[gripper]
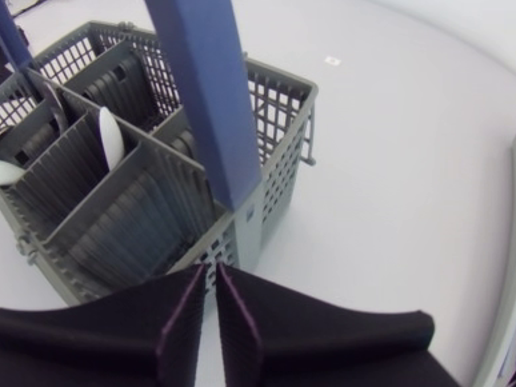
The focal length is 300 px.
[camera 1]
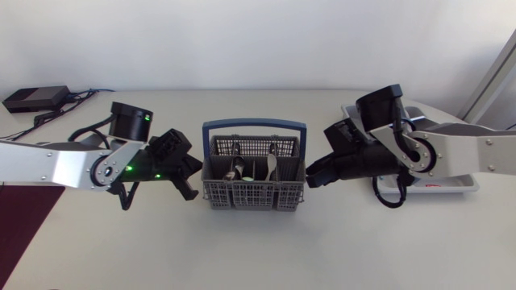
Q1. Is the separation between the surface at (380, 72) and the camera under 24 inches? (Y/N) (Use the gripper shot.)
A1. Y.

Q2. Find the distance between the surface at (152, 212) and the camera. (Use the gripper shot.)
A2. 6.1 inches.

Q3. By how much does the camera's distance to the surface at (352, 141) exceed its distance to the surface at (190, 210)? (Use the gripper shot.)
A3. 5.0 inches.

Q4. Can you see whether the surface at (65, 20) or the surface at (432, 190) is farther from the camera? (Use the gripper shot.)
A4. The surface at (65, 20).

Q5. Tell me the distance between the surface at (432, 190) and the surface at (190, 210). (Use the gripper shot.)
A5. 8.9 inches.

